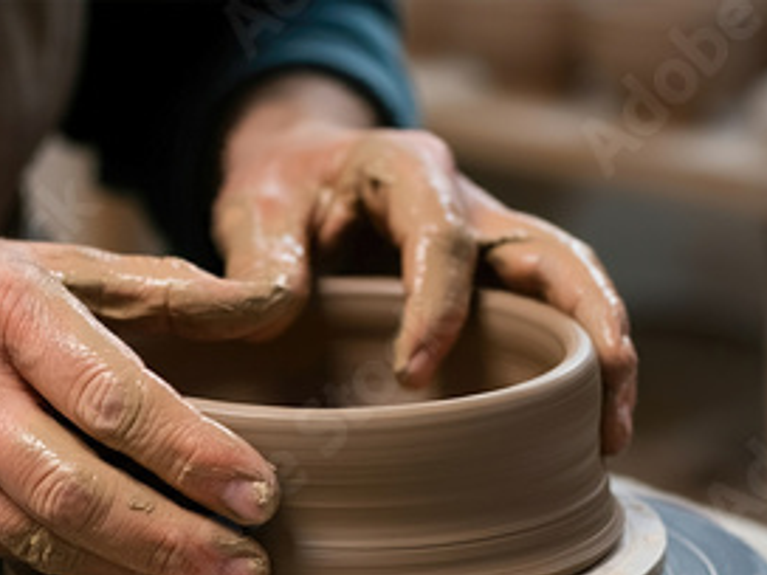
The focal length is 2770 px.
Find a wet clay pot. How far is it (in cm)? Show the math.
Pixel: (413, 449)
Endpoints: (131, 342), (610, 494)
Size in the image = √((610 - 131)² + (494 - 342)²) = 503 px
Real size ≈ 17.4 cm
Depth = focal length × real size / size in the image = 2770 × 17.4 / 503 = 95.8 cm
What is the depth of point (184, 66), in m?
1.393
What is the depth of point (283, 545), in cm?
94.9
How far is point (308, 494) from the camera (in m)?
0.946
